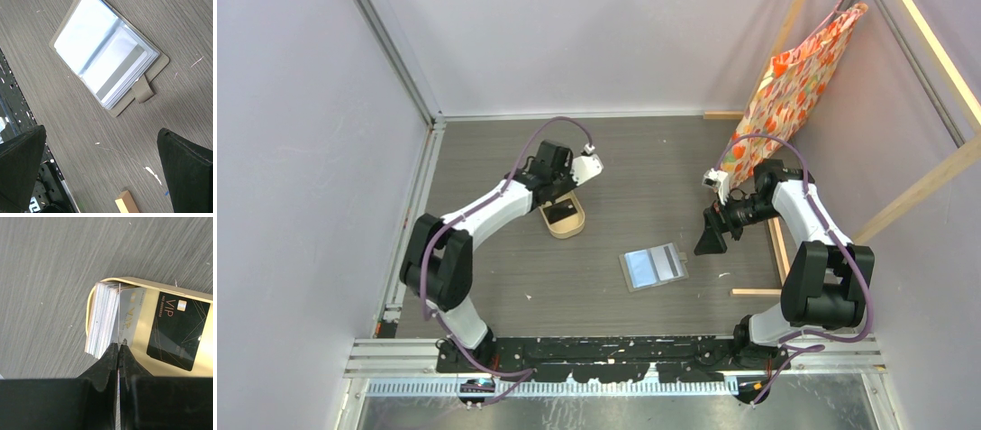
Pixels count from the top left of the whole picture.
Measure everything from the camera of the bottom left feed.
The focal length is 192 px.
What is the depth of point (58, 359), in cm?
34.9
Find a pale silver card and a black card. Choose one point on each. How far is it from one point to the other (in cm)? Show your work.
Pale silver card: pixel (129, 312), depth ≈ 21.4 cm
Black card: pixel (178, 331), depth ≈ 22.2 cm
Offset in the image plane ≈ 6.1 cm
Depth offset = 22.2 − 21.4 = 0.8 cm
Total distance = √(offset in the image plane² + depth offset²) = √(6.1² + 0.8²) = 6.2 cm
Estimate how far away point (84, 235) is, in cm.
25.6
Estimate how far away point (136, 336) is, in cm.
25.0
